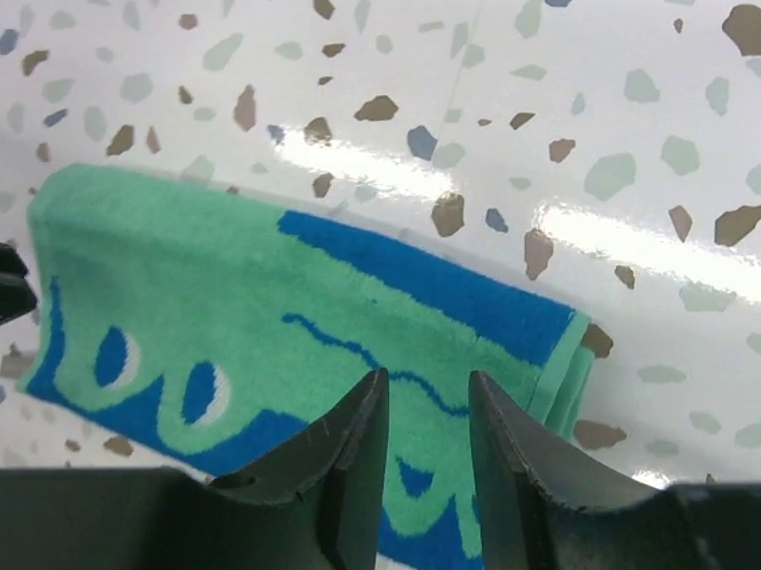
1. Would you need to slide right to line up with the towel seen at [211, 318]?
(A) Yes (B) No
B
